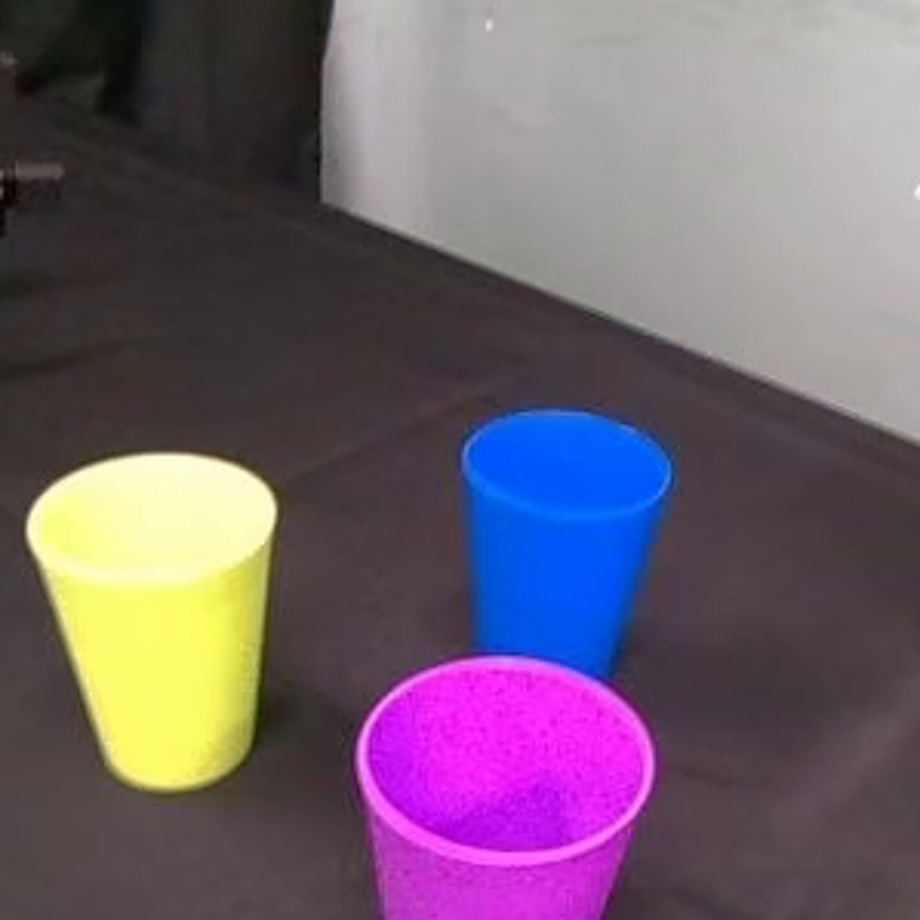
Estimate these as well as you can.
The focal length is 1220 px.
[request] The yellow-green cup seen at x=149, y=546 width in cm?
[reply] 5.5
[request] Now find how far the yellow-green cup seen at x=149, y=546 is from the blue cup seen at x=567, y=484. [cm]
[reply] 13.6
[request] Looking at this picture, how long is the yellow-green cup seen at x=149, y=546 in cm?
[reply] 9.3
